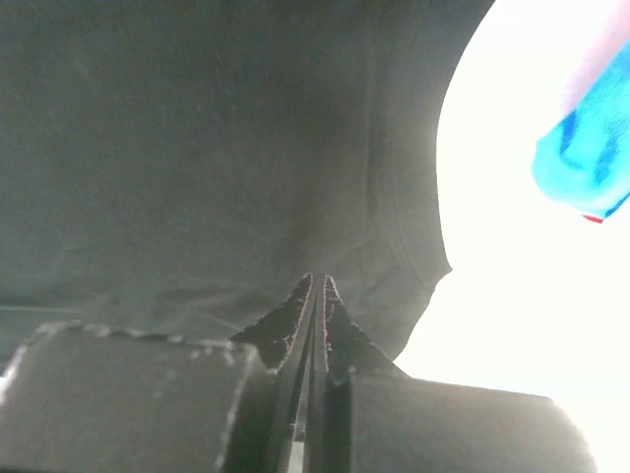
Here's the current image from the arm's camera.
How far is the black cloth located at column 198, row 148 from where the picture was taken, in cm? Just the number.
17.5

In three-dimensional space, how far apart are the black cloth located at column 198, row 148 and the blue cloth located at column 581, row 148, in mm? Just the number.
149

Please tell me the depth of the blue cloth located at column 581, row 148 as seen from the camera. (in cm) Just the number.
12.8

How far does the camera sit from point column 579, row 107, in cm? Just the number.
12.4

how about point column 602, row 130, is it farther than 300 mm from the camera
no

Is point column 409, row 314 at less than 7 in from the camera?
no

